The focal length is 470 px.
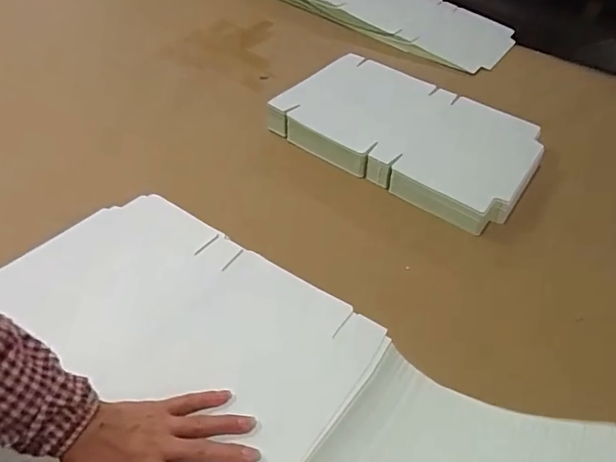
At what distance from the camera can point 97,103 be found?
1.524 m

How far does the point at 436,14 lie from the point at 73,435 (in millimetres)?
1410

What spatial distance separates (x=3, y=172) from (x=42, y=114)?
0.232 metres

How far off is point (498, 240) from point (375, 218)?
214 millimetres

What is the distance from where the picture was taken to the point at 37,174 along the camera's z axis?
1.599 metres

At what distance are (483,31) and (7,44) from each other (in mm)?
1361

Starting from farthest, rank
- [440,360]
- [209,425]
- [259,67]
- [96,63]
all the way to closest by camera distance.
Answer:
1. [96,63]
2. [259,67]
3. [440,360]
4. [209,425]

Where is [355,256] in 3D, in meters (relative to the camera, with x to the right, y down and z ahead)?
(0.092, 0.048, 0.893)

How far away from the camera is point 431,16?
1423mm

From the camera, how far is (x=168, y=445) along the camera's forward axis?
447mm

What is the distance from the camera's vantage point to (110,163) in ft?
5.261

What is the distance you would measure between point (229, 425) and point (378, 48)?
3.362 ft

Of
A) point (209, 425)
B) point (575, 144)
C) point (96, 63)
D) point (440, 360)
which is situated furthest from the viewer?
point (96, 63)

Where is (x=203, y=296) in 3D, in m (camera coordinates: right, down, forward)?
(-0.138, 0.087, 0.649)

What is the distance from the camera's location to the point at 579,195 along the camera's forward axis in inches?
32.10

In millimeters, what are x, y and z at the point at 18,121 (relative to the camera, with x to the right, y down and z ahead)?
(-894, -342, 1539)

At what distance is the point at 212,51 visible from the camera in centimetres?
121.4

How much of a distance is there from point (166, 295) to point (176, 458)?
0.250 meters

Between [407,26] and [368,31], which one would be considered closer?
[368,31]

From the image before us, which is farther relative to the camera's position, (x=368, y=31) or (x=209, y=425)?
(x=368, y=31)

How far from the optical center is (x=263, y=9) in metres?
1.392

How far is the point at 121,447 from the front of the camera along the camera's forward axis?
0.436 metres
